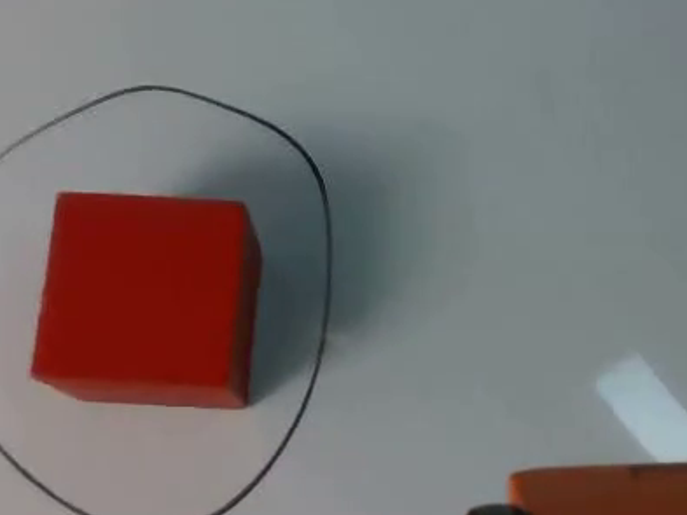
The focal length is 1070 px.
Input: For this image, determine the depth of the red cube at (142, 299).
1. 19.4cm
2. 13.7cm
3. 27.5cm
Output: 3
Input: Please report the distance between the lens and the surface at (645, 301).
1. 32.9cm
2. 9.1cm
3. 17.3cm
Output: 1
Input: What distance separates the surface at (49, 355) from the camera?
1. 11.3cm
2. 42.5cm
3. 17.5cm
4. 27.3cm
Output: 4
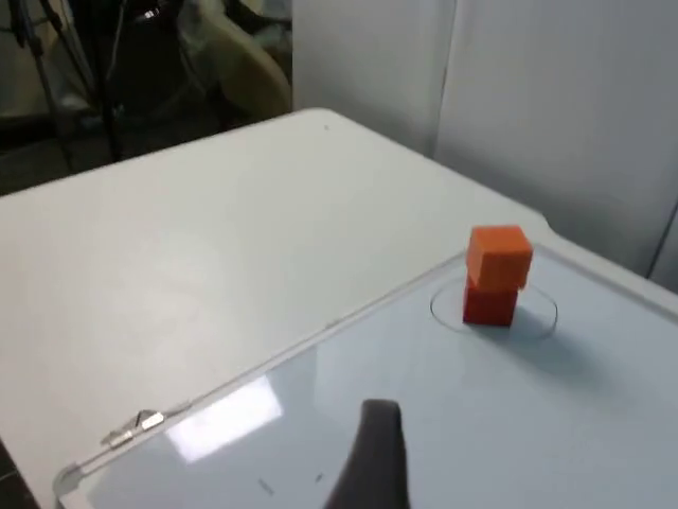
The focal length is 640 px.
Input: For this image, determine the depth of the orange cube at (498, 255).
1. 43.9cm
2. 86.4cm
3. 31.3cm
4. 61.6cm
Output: 4
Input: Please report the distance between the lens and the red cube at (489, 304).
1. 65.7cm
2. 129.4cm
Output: 1
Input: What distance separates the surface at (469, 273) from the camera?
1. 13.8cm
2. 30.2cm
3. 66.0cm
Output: 3
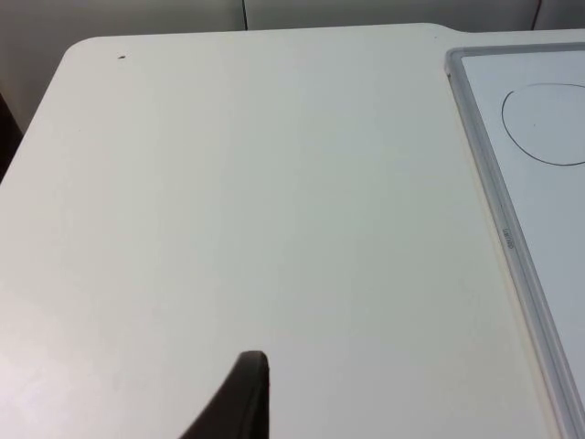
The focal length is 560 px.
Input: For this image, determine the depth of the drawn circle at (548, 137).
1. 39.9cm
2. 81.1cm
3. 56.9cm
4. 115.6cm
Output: 3
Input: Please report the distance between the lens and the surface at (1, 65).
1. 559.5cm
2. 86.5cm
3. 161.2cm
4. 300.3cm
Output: 2
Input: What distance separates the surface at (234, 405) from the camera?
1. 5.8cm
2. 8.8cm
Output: 2
